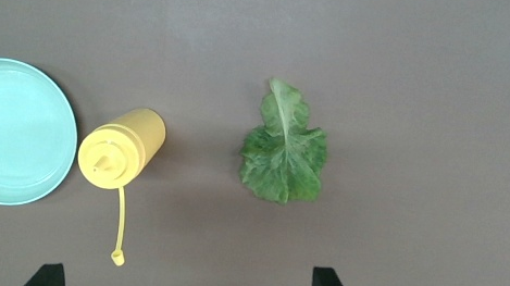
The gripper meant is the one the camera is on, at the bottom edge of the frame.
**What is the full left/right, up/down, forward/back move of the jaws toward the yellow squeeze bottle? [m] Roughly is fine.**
Left 0.09 m; up 0.01 m; forward 0.24 m

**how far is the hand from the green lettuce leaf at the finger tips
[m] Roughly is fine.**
0.40 m

